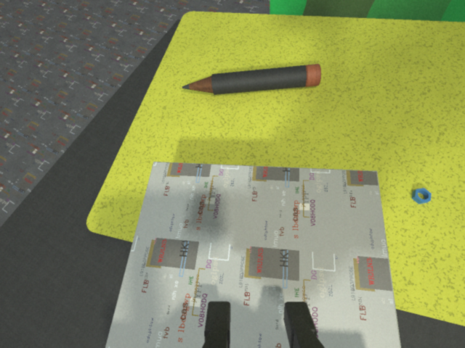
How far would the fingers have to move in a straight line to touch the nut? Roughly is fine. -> Roughly 150 millimetres.
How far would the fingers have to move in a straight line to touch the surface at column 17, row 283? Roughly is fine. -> Roughly 192 millimetres.
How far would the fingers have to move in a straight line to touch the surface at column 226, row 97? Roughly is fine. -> Roughly 187 millimetres.
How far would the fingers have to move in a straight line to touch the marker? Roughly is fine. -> Roughly 183 millimetres.
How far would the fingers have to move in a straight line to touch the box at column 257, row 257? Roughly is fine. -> Roughly 38 millimetres.
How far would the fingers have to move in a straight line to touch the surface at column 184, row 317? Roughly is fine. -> Roughly 50 millimetres.
